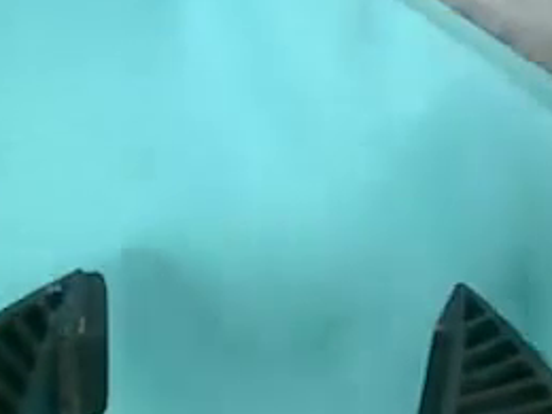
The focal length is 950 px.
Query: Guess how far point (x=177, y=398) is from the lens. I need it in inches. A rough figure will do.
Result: 6 inches
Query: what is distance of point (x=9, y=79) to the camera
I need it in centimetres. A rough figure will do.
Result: 14 centimetres
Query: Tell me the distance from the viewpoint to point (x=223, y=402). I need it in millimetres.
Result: 164 millimetres
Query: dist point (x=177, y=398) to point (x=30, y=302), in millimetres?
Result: 49 millimetres
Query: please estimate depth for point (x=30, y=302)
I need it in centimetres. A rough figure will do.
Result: 12 centimetres
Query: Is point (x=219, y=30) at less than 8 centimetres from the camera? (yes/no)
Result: no
